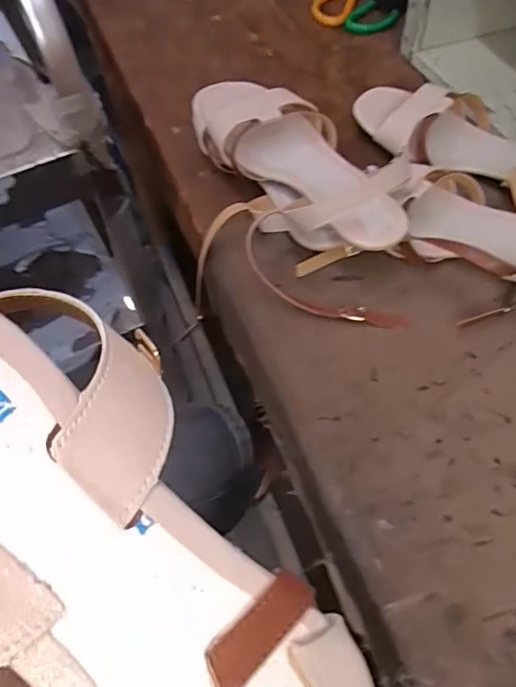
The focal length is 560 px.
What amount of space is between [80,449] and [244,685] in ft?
0.244

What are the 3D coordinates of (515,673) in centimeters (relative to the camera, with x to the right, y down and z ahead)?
(13.3, 17.0, 30.1)

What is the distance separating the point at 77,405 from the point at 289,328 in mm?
284

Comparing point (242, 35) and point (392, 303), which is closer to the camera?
point (392, 303)

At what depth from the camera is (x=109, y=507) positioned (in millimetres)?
147

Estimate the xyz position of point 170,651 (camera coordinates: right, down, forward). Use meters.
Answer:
(-0.022, 0.077, 0.147)

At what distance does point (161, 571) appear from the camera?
0.150 meters

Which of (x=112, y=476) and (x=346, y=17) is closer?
(x=112, y=476)

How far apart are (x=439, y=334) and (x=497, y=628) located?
7.48 inches

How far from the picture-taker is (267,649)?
15.6 centimetres

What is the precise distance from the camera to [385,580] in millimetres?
329

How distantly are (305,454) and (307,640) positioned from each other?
0.212 m

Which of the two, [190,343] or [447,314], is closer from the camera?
[447,314]

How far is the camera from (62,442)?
142 mm

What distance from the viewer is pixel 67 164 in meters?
0.489

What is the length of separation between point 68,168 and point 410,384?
348mm

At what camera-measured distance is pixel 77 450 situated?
144 millimetres

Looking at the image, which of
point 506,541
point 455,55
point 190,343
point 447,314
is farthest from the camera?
point 190,343

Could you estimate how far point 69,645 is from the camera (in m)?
0.139

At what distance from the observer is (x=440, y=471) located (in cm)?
36.0

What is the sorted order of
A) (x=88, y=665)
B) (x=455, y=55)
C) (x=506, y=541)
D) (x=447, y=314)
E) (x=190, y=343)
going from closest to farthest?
1. (x=88, y=665)
2. (x=506, y=541)
3. (x=447, y=314)
4. (x=455, y=55)
5. (x=190, y=343)

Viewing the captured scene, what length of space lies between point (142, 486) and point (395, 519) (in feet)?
0.768

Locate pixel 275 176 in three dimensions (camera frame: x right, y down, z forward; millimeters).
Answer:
(15, -142, 466)
